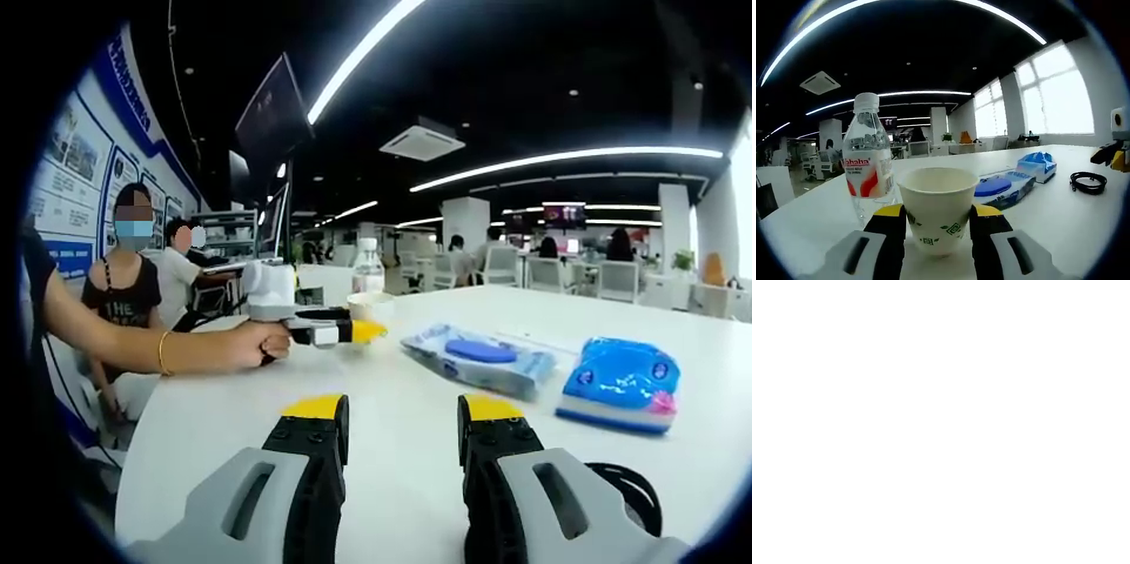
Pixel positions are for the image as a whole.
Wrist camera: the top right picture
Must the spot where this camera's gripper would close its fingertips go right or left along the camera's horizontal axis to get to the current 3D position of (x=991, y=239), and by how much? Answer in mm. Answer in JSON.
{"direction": "right", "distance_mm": 31}

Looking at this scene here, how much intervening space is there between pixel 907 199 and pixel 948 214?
0.103 feet

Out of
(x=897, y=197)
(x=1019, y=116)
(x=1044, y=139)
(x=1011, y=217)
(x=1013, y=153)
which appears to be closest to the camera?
(x=1011, y=217)

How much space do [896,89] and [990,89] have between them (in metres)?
3.105

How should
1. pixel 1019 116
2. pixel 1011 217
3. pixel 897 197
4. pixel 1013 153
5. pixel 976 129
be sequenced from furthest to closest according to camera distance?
pixel 976 129 → pixel 1019 116 → pixel 1013 153 → pixel 897 197 → pixel 1011 217

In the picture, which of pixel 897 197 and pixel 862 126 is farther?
pixel 897 197

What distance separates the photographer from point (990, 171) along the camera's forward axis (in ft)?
1.358

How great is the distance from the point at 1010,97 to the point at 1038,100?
2.910ft

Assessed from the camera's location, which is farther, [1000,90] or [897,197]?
[1000,90]

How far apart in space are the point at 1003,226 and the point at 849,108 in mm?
5406

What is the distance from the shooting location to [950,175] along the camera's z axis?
4.98 inches

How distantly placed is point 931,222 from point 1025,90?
320.2cm

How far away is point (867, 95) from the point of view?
113 mm

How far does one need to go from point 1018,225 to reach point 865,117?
239 mm

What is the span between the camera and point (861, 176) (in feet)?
0.335

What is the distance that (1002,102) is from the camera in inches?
119.47

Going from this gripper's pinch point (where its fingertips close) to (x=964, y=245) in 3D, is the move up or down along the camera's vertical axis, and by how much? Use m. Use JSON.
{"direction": "down", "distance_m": 0.065}

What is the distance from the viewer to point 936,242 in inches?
3.22

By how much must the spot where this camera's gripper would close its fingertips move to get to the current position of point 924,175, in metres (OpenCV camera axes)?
(-0.015, -0.022, 0.001)

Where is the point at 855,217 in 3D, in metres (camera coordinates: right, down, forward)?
(-0.151, 0.124, 0.154)

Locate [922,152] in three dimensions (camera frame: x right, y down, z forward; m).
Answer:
(-0.402, 0.116, 2.628)

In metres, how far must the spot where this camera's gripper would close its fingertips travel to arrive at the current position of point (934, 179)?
0.018

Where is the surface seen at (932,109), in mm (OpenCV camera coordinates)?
(-366, -1691, 5283)

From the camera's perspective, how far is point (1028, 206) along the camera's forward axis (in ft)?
0.530

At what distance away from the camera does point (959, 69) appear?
9.866 ft

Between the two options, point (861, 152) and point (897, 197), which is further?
point (897, 197)

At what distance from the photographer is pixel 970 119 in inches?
194.46
